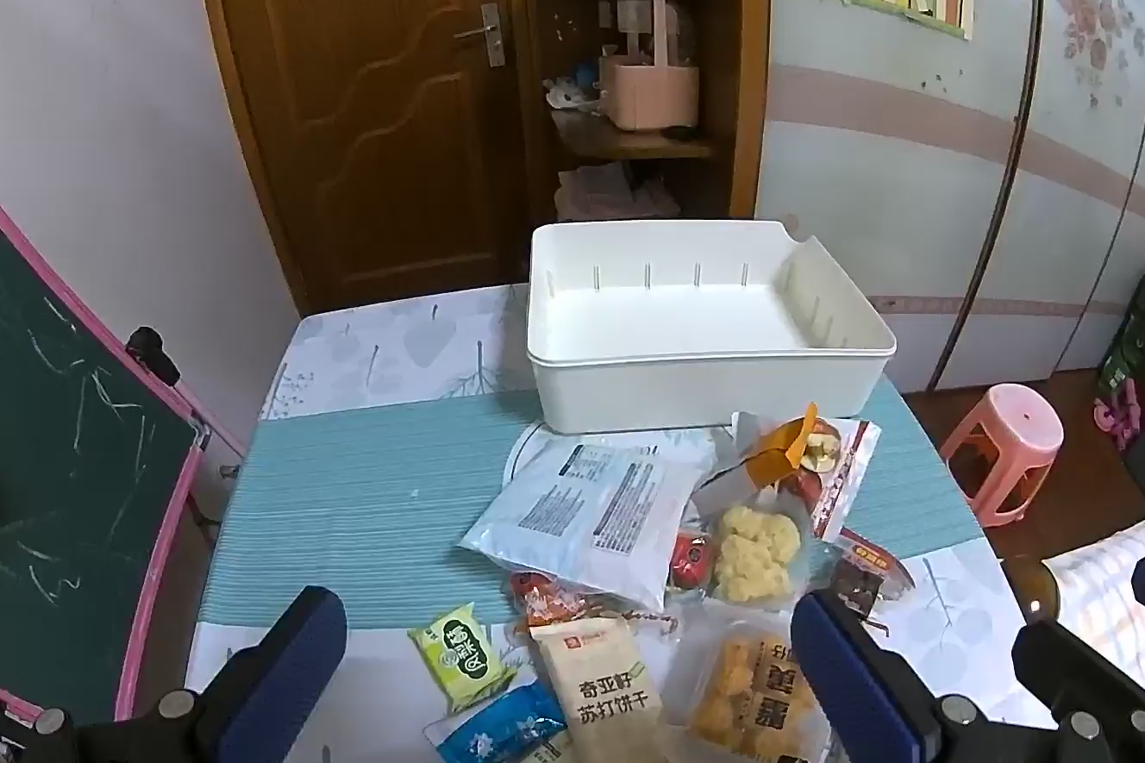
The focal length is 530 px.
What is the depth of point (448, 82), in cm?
120.6
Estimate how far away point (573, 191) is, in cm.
141.3
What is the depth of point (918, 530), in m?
0.384
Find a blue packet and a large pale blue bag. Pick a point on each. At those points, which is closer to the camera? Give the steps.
Blue packet: at (502, 734), depth ≈ 29.2 cm
Large pale blue bag: at (592, 509), depth ≈ 37.5 cm
Depths: 29.2 < 37.5
Answer: blue packet
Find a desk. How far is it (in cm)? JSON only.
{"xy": [359, 488], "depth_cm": 45.7}
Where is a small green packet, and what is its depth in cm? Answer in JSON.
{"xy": [460, 656], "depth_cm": 33.7}
